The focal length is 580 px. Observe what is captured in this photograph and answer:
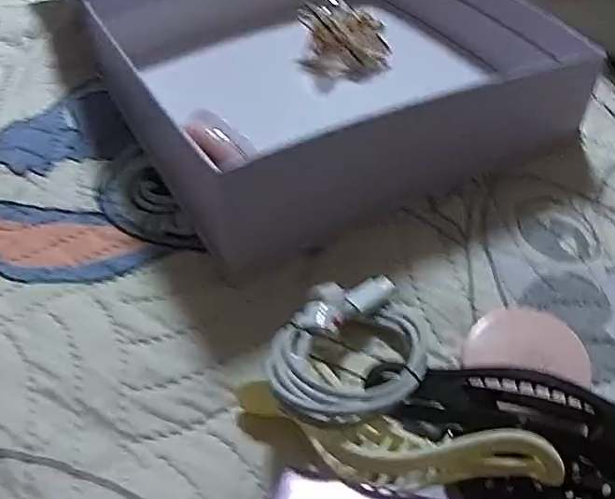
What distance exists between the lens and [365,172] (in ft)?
0.780

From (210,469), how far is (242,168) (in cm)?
10.5

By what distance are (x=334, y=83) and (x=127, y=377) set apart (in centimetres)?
21.3

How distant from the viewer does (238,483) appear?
0.178 meters

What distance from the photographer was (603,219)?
0.272 meters

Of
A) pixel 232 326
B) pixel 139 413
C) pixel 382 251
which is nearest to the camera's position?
pixel 139 413

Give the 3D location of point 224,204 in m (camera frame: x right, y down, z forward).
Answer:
(-0.030, -0.017, 0.209)

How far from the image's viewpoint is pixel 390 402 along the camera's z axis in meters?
0.171

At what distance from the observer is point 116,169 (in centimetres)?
29.6

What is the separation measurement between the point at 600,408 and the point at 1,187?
302 mm

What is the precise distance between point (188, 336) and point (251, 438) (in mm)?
52

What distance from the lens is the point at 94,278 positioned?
24.3 centimetres

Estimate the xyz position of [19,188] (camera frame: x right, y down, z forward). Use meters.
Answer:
(-0.156, -0.039, 0.283)

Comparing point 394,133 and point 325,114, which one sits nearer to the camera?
point 394,133

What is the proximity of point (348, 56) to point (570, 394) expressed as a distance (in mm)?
251

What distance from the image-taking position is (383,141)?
9.07 inches

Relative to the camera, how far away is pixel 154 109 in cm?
24.3

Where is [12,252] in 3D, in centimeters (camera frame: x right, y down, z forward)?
(-14.2, -0.4, 25.2)

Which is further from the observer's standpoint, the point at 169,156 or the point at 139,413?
the point at 169,156

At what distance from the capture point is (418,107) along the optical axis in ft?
0.744

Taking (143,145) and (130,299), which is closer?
(130,299)

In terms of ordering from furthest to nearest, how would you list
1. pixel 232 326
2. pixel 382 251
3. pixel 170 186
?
pixel 170 186, pixel 382 251, pixel 232 326

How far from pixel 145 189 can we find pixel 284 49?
0.477 ft
